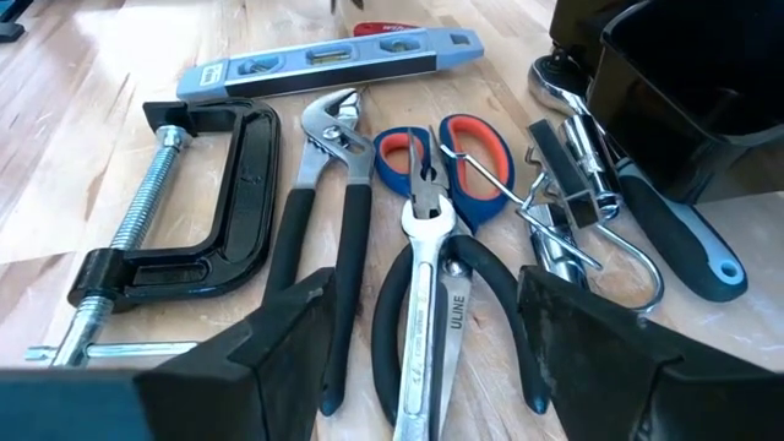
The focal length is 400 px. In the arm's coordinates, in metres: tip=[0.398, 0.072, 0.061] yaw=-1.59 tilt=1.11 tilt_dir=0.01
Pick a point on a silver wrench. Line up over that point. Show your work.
Silver wrench: at (422, 325)
Going straight down, the gripper lands at: (427, 365)
Error right in the image ≈ -0.001 m
Error up in the image ≈ 0.015 m
Image right, in the arm's axes = (cos(yaw), sin(yaw)) = (cos(-1.59), sin(-1.59)) = (-0.019, -1.000)
Image up, in the arm's axes = (-sin(yaw), cos(yaw)) = (1.000, -0.019)
Move = error right * image right + error up * image up = -0.001 * (-0.019, -1.000) + 0.015 * (1.000, -0.019) = (0.015, 0.001) m
Goal = tip + move = (0.398, 0.072) + (0.015, 0.001) = (0.413, 0.073) m
Length of the move = sqrt(0.015^2 + 0.001^2) = 0.015 m
Lined up already (within 0.02 m)? 0.015 < 0.02, so yes
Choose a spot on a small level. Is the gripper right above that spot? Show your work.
Small level: at (331, 60)
Going straight down, the gripper lands at: (427, 365)
Error right in the image ≈ -0.057 m
Error up in the image ≈ 0.222 m
Image right, in the arm's axes = (cos(yaw), sin(yaw)) = (cos(-1.59), sin(-1.59)) = (-0.019, -1.000)
Image up, in the arm's axes = (-sin(yaw), cos(yaw)) = (1.000, -0.019)
Move = error right * image right + error up * image up = -0.057 * (-0.019, -1.000) + 0.222 * (1.000, -0.019) = (0.223, 0.053) m
Goal = tip + move = (0.398, 0.072) + (0.223, 0.053) = (0.621, 0.125) m
Length of the move = sqrt(0.223^2 + 0.053^2) = 0.229 m
Lined up (within 0.02 m)? 0.229 >= 0.02, so no
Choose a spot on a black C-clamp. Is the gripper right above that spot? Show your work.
Black C-clamp: at (250, 202)
Going straight down, the gripper lands at: (427, 365)
Error right in the image ≈ -0.090 m
Error up in the image ≈ 0.089 m
Image right, in the arm's axes = (cos(yaw), sin(yaw)) = (cos(-1.59), sin(-1.59)) = (-0.019, -1.000)
Image up, in the arm's axes = (-sin(yaw), cos(yaw)) = (1.000, -0.019)
Move = error right * image right + error up * image up = -0.090 * (-0.019, -1.000) + 0.089 * (1.000, -0.019) = (0.091, 0.088) m
Goal = tip + move = (0.398, 0.072) + (0.091, 0.088) = (0.489, 0.160) m
Length of the move = sqrt(0.091^2 + 0.088^2) = 0.127 m
Lined up (within 0.02 m)? 0.127 >= 0.02, so no
